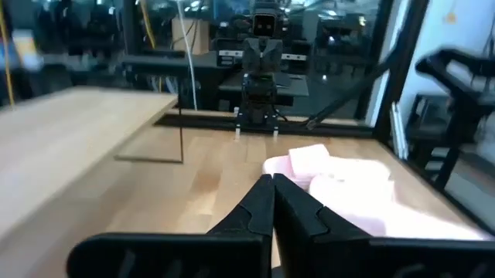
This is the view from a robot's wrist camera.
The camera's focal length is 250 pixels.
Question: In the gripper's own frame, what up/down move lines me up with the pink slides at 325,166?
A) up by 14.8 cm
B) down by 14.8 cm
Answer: B

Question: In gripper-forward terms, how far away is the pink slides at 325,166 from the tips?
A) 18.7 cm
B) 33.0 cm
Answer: B

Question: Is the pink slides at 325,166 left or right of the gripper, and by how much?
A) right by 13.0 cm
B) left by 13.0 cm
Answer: A

